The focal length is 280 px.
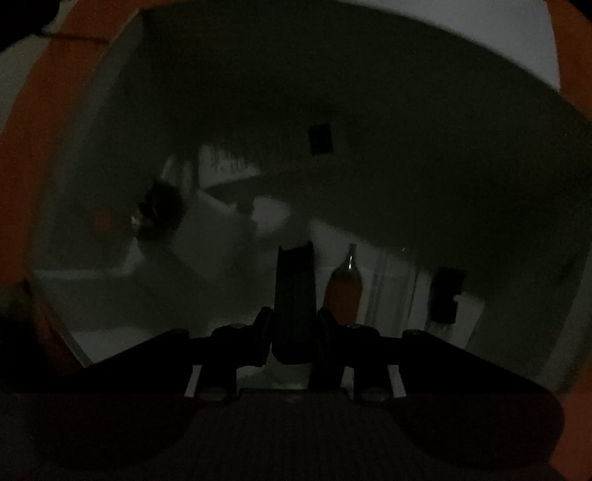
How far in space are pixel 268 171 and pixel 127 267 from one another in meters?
0.192

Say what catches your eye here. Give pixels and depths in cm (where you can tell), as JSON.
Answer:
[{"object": "pale storage box", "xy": [111, 333]}, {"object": "orange cloth", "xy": [37, 130]}, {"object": "pale block", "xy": [215, 229], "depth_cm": 24.5}]

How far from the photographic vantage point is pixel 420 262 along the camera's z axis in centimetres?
20.5

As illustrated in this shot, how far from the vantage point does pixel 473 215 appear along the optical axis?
0.195 metres

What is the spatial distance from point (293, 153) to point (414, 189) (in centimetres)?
10.8

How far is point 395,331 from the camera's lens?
0.679 feet

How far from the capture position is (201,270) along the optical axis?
24.7 centimetres

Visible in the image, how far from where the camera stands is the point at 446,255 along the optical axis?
20.0cm

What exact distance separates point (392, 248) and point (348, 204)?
50mm

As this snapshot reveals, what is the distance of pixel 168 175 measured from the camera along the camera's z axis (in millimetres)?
260

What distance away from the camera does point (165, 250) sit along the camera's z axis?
10.11 inches

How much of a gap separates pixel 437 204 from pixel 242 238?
16.8 centimetres

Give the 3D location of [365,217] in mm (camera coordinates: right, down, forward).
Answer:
(51, -29, 216)

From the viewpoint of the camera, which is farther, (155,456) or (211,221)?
(211,221)

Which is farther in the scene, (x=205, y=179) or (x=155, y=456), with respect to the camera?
(x=205, y=179)

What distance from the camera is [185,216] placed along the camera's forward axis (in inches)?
9.95

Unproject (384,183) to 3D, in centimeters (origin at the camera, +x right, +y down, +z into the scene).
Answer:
(6.8, -5.7, 21.3)
